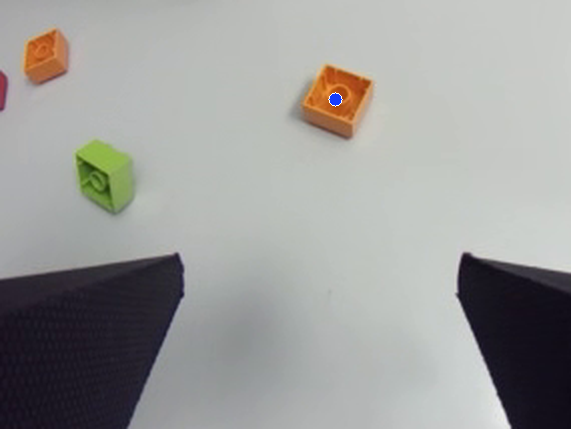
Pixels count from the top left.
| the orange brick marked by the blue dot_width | 3.5 centimetres |
